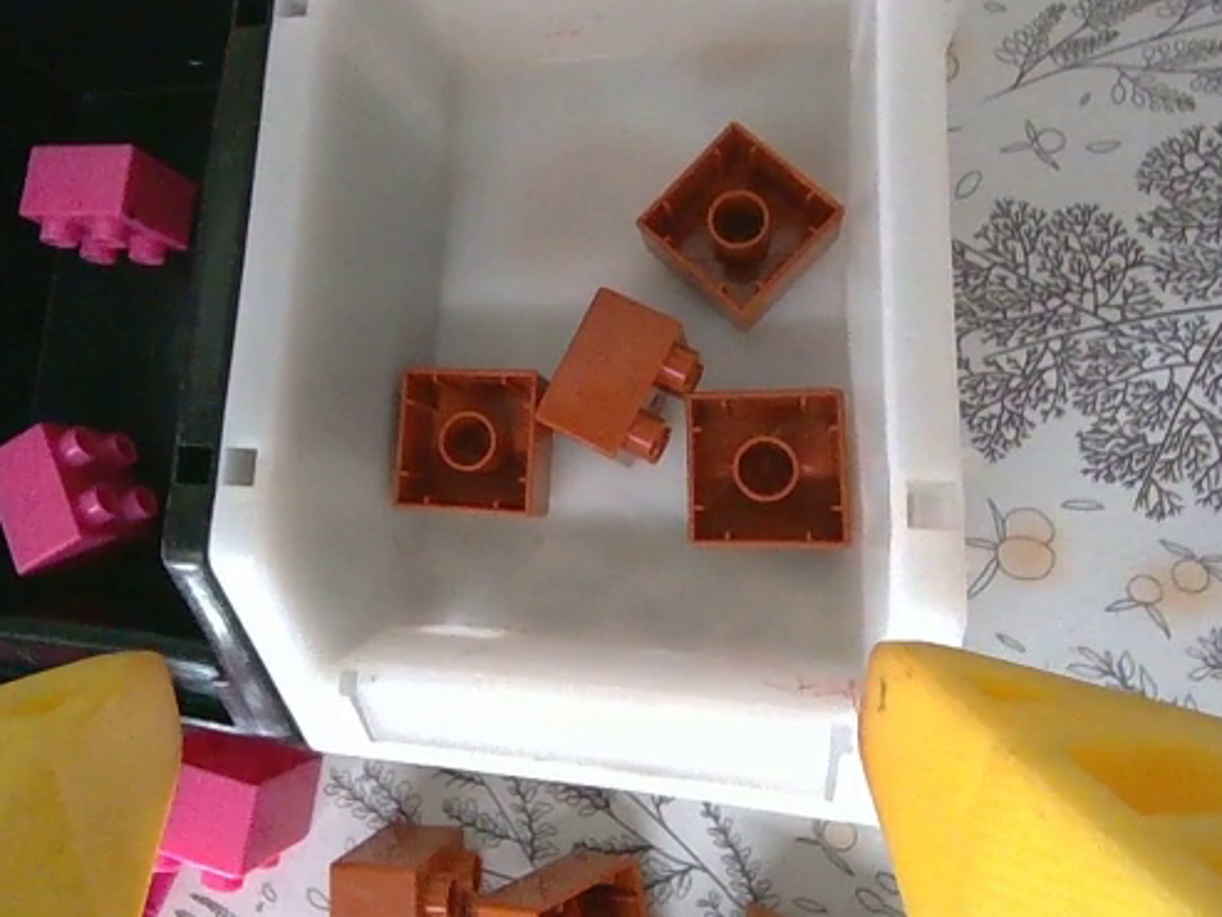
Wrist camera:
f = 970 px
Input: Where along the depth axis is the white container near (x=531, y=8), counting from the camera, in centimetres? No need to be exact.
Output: 23 centimetres
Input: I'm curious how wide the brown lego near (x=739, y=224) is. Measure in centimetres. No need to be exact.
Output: 3 centimetres
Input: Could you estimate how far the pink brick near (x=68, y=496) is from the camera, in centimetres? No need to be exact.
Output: 23 centimetres
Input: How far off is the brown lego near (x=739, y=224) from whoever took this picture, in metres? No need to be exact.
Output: 0.22 metres
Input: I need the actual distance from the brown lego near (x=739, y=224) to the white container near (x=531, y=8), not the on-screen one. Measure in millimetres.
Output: 71 millimetres
